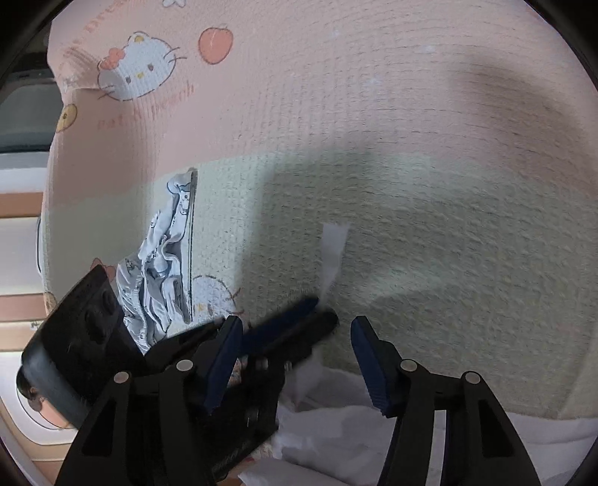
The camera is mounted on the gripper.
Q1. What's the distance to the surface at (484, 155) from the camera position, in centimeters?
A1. 6.9cm

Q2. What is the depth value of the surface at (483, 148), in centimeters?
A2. 6.9cm

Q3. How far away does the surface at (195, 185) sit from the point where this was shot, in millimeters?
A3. 199mm

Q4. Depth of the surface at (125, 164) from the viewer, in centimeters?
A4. 26.7cm

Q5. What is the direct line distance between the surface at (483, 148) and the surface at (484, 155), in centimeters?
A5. 0.3cm

